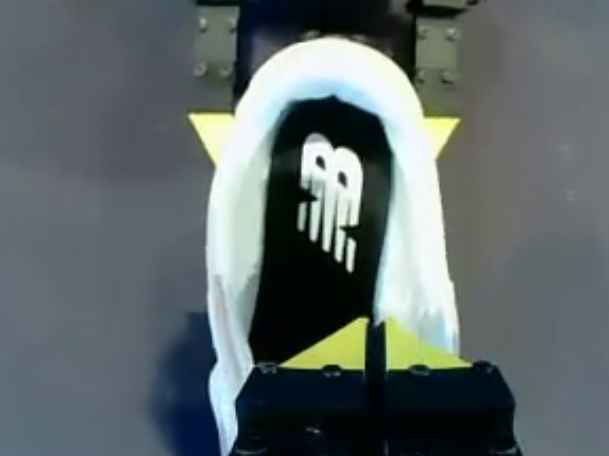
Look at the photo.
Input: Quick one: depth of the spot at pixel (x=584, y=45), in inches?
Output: 9.1 in
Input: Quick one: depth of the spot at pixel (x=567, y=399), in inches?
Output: 9.7 in
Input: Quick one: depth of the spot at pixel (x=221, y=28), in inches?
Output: 7.1 in
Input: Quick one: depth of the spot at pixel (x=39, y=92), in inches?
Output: 9.4 in
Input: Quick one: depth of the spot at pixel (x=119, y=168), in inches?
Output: 9.5 in
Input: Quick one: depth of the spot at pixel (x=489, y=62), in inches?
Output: 9.2 in
